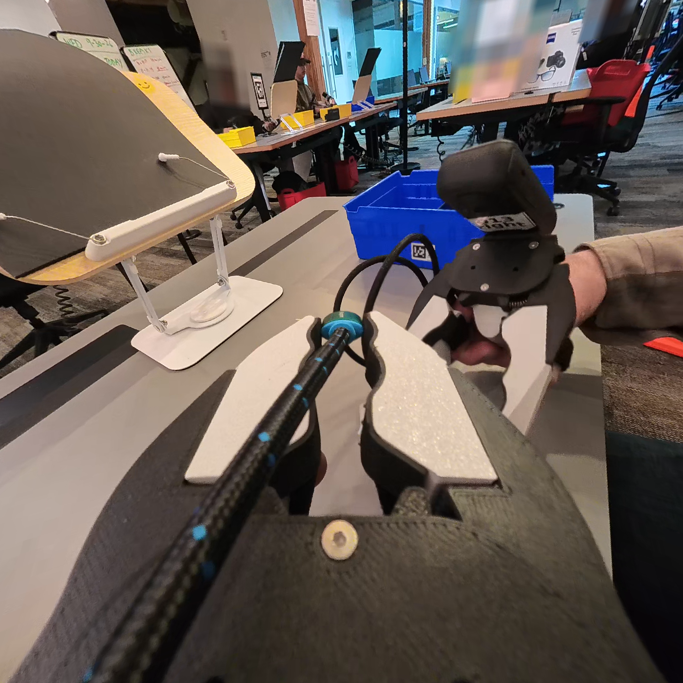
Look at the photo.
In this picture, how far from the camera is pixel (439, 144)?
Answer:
In this image, the depth of pixel (439, 144) is roughly 171.6 inches.
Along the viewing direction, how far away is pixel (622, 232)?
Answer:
The photo places pixel (622, 232) at a depth of 71.1 inches.
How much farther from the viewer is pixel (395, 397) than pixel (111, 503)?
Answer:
The range offset of pixel (395, 397) beyond pixel (111, 503) is 1.0 inches.
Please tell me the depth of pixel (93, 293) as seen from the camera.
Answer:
The distance from the camera to pixel (93, 293) is 94.8 inches.
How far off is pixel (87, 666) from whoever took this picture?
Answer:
Pixel (87, 666) sits 1.5 inches from the camera.
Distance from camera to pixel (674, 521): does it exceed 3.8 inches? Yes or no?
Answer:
Yes
